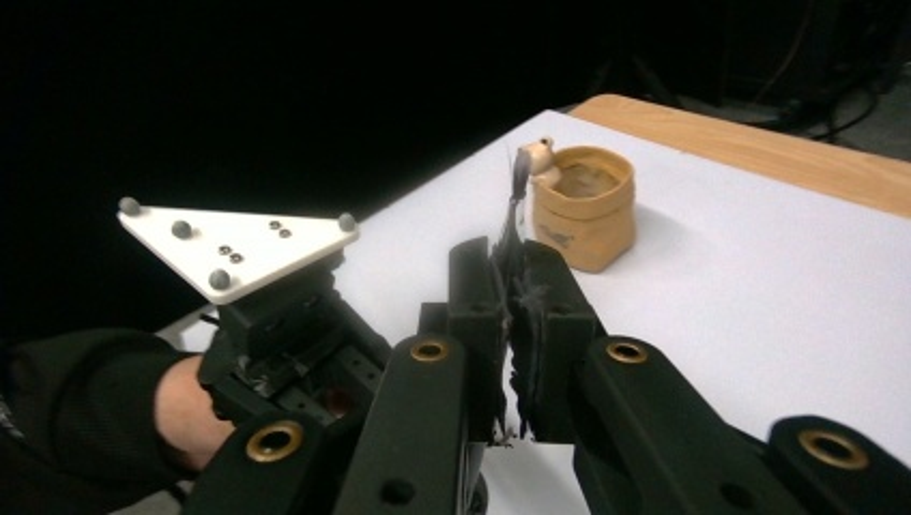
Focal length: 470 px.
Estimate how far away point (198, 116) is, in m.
0.87
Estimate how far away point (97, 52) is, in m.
0.74
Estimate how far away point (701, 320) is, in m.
0.32
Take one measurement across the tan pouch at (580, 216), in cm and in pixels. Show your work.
Physical size ~ 10.0 cm
Edge pixels: (577, 268), (585, 146)
Size in the image = sqrt((585 - 577)**2 + (268 - 146)**2) = 122 px
